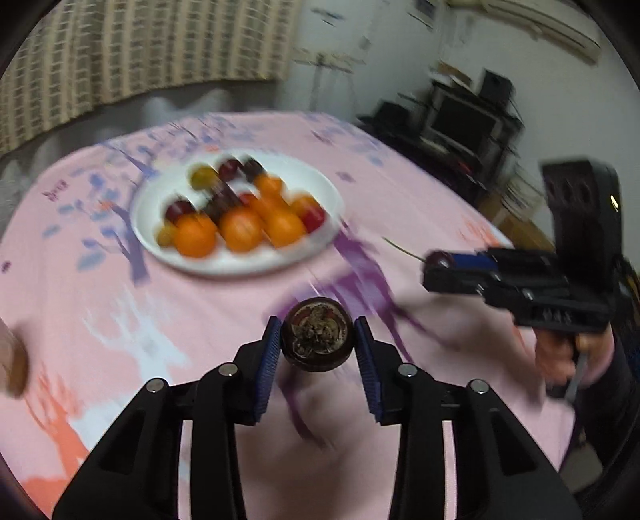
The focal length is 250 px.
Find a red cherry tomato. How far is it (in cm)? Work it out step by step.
Position in the image: (314, 217)
Opposite edges: (304, 224), (324, 210)
Apparent size = √((324 − 304)² + (224 − 210)²) = 24 px
Actual size ≈ 2.6 cm
Distance from the camera = focal length × actual size / apparent size = 250 × 2.6 / 24 = 27.1 cm
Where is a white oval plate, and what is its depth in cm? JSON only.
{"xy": [299, 176], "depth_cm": 35.1}
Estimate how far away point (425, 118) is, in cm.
129.5
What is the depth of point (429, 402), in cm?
6.4
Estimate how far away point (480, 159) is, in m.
0.936
